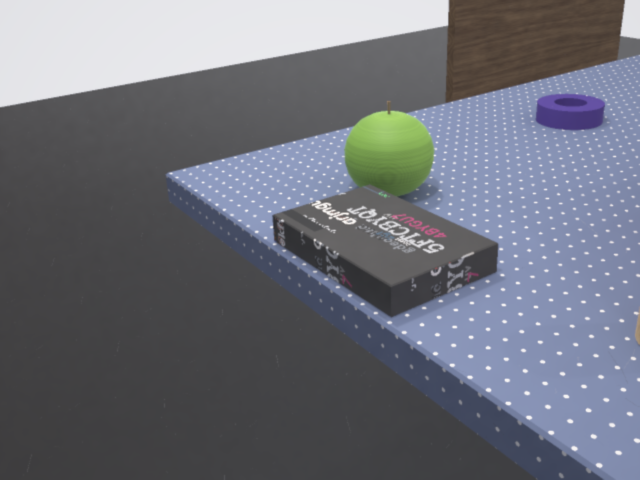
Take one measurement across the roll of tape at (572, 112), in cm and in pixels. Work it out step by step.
Physical span ≈ 6.3 cm
Opposite edges: (536, 112), (603, 112)
Span in pixels = 603 - 536 = 67 px
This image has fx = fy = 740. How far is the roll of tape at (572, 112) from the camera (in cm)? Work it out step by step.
Depth = focal length · physical span / span in pixels = 740 · 6.3 / 67 = 69.6 cm
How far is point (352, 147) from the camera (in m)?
0.570
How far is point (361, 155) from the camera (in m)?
0.563
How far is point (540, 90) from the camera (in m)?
0.861
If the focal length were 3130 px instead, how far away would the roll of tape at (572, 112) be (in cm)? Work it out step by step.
Depth = focal length · physical span / span in pixels = 3130 · 6.3 / 67 = 294.3 cm
